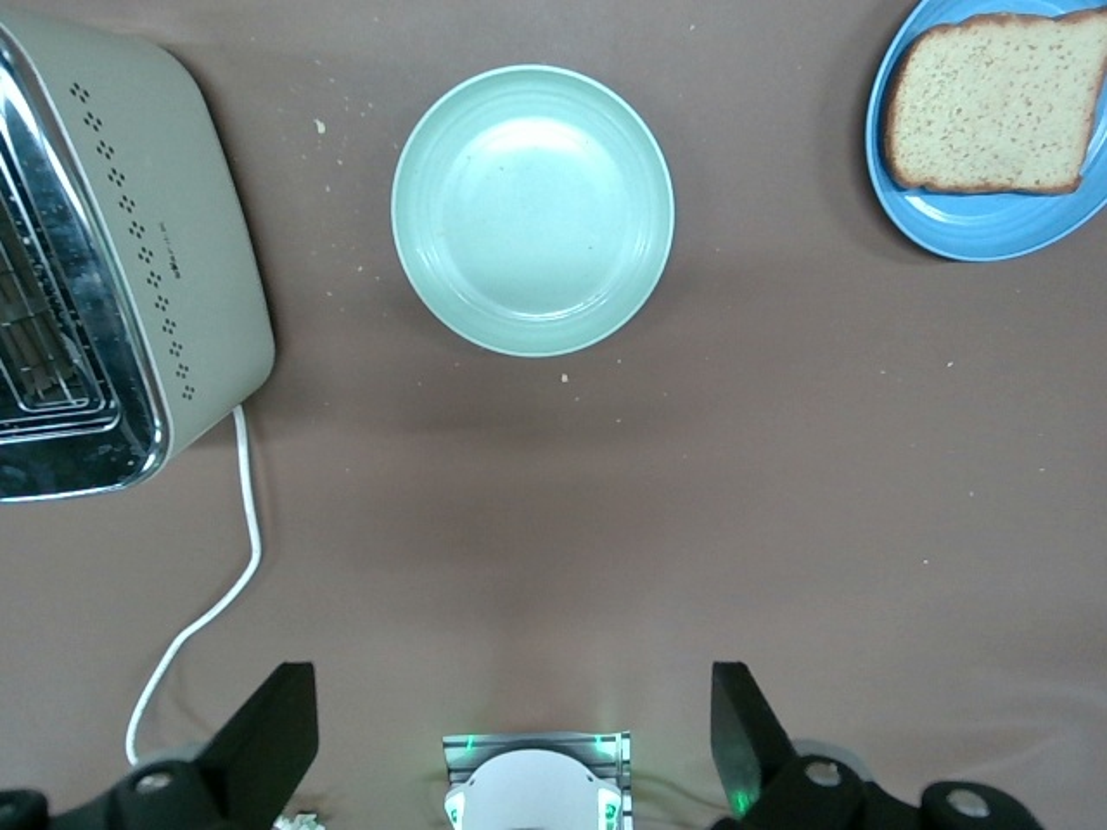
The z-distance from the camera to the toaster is 34.7 centimeters.
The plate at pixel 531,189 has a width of 19.8 centimeters.
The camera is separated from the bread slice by 44.6 centimeters.
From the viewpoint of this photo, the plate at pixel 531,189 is 48.1 centimeters away.
